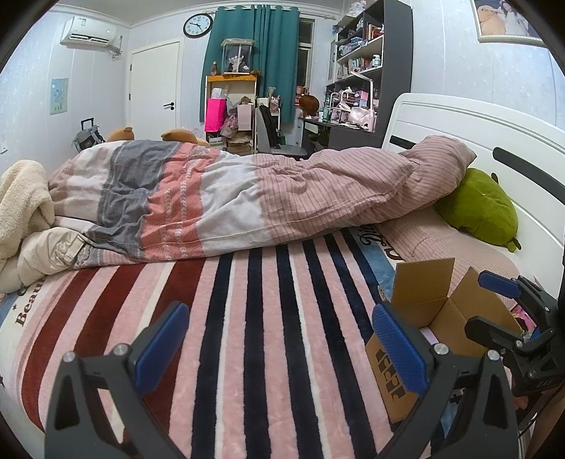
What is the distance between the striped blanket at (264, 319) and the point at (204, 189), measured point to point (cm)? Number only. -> 34.3
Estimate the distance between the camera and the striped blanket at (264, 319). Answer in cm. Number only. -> 36.5
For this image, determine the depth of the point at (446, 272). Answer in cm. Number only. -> 27.1
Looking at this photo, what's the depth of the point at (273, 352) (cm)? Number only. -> 30.8
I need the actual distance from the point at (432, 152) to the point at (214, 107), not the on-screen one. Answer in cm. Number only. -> 234.2
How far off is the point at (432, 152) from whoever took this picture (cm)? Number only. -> 50.5
